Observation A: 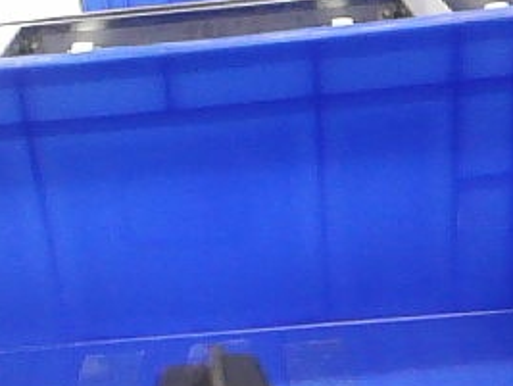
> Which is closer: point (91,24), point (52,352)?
Point (52,352)
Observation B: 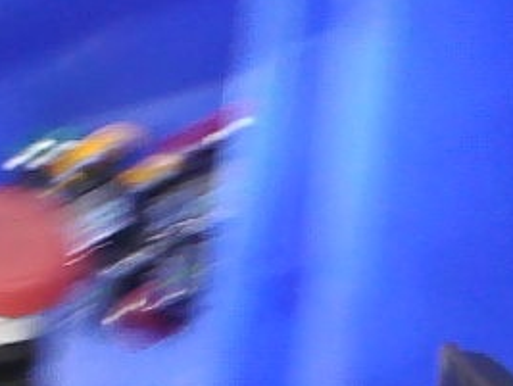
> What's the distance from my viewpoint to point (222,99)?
63.9 cm
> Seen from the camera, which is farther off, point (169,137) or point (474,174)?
Point (169,137)
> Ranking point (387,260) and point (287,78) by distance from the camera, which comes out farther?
Point (287,78)
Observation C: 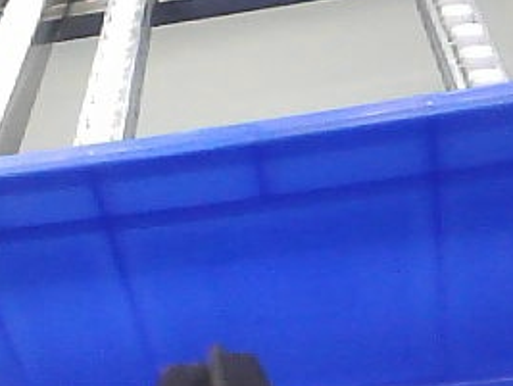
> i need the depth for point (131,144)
38.8 cm
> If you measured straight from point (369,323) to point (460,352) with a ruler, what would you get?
4.7 cm
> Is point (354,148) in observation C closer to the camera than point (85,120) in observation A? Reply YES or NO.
YES
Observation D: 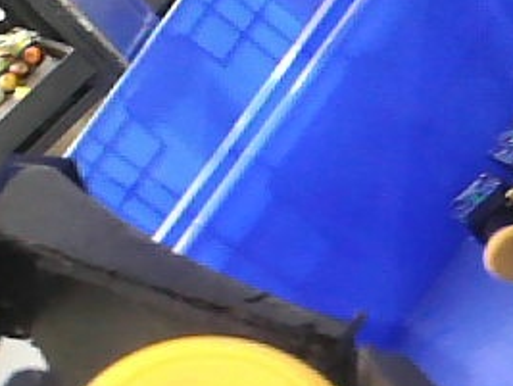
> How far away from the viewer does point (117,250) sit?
16.9 cm
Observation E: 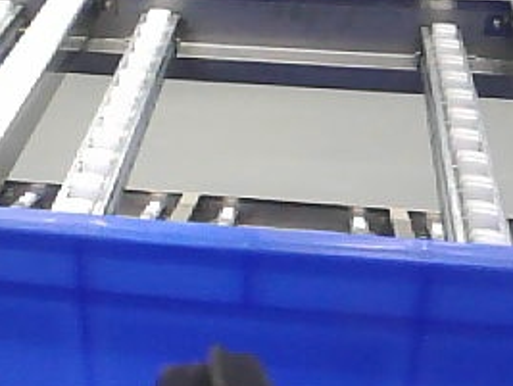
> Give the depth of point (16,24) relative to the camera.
100.7 cm
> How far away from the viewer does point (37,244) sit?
38.1 cm
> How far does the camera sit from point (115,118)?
81.8 cm
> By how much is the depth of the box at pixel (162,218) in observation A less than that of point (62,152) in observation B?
22.1 cm
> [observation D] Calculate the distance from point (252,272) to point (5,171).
40.4 cm
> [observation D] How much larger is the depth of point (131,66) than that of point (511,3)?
37.9 cm
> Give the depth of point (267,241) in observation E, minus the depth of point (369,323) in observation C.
-6.6 cm
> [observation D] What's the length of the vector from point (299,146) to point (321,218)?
4.9 cm
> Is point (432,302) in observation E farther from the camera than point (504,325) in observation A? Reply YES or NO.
NO
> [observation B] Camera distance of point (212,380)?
31.8 cm
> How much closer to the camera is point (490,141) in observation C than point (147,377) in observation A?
8.9 cm
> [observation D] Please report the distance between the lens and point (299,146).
58.5 cm
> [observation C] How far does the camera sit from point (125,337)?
44.5 cm
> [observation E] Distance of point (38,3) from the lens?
102.5 cm
